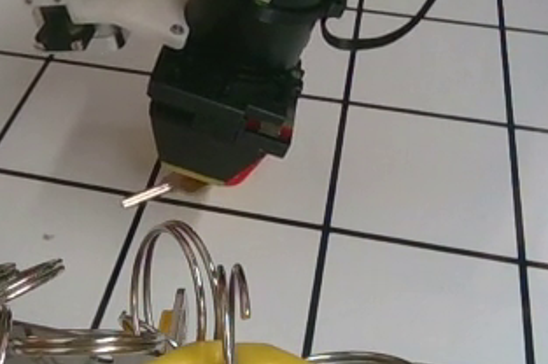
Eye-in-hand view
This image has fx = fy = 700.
### What width must the gripper clear to close on the tile at [424, 179]? No need to be exact. Tell me briefly.
About 10 cm, judging by the image.

